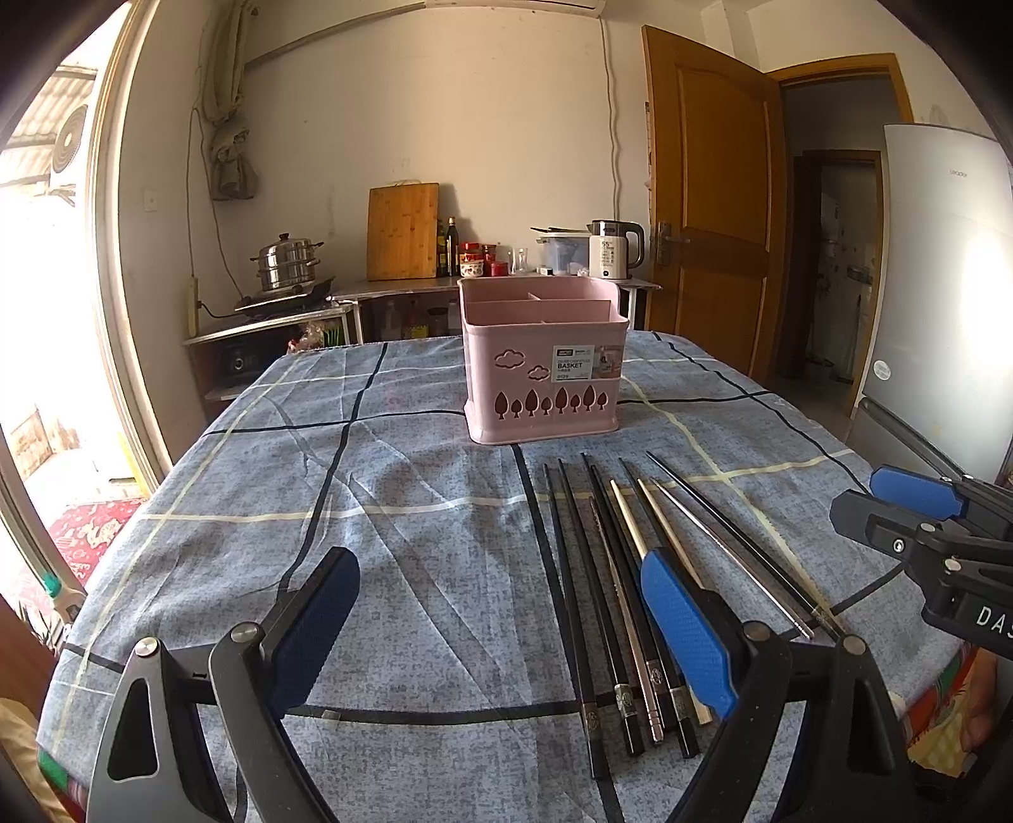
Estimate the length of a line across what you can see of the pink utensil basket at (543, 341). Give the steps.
True size ≈ 14.3 cm
Opposite edges: (465, 362), (622, 355)
Size in pixels = √((622 − 465)² + (362 − 355)²) = 157 px
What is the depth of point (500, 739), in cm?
13.4
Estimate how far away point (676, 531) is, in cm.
24.8
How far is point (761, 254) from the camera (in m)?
1.353
